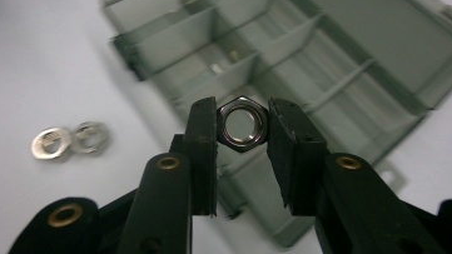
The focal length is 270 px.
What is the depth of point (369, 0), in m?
0.262
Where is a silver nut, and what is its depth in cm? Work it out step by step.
Location: (53, 138)
Edges: (33, 143), (70, 143)
Span in pixels = 70 - 33 = 37 px
Real span ≈ 2.4 cm
Distance from the camera = focal length * real span / span in pixels = 270 * 2.4 / 37 = 17.5 cm
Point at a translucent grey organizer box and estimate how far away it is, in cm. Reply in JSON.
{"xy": [311, 29], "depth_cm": 20.5}
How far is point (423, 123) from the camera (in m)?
0.213
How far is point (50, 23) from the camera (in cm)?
22.9
